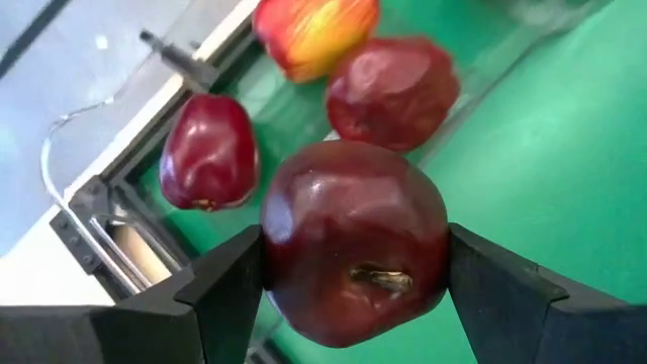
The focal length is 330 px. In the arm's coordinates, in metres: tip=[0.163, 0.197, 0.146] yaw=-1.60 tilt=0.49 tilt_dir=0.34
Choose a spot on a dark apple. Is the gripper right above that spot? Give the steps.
Dark apple: at (353, 243)
Spot straight below the gripper: (356, 241)
Gap right in the image: about 0.002 m
Gap up in the image: about 0.001 m
Image right, in the arm's axes = (cos(yaw), sin(yaw)) = (cos(-1.60), sin(-1.60)) = (-0.029, -1.000)
Image up, in the arm's axes = (-sin(yaw), cos(yaw)) = (1.000, -0.029)
Move = gap right * image right + gap up * image up = 0.002 * (-0.029, -1.000) + 0.001 * (1.000, -0.029) = (0.001, -0.002) m
Target = tip + move = (0.163, 0.197) + (0.001, -0.002) = (0.164, 0.195) m
Length of the move = sqrt(0.001^2 + (-0.002)^2) = 0.002 m
Lined up (within 0.02 m)? 0.002 < 0.02, so yes
